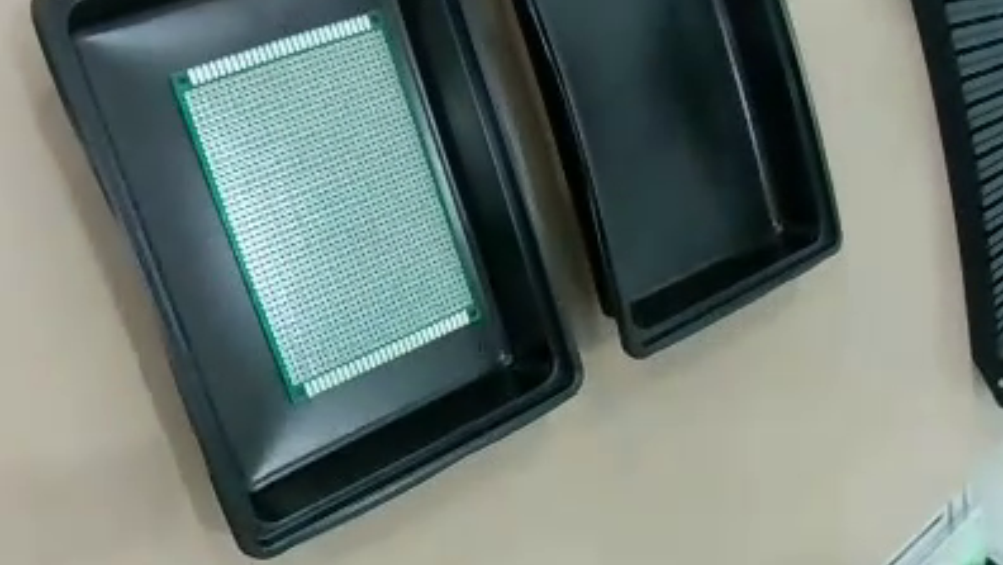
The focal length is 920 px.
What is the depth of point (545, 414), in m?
0.327
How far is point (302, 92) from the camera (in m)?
0.297
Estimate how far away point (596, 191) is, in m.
0.317
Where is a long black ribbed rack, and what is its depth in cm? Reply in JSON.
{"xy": [991, 67], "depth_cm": 45.1}
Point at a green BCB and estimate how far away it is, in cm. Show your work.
Position in the image: (325, 203)
Edges: (273, 43), (392, 361)
Size in pixels = √((392 - 273)² + (361 - 43)²) = 340 px
True size ≈ 11.8 cm
Distance = focal length · true size / size in pixels = 920 · 11.8 / 340 = 31.9 cm
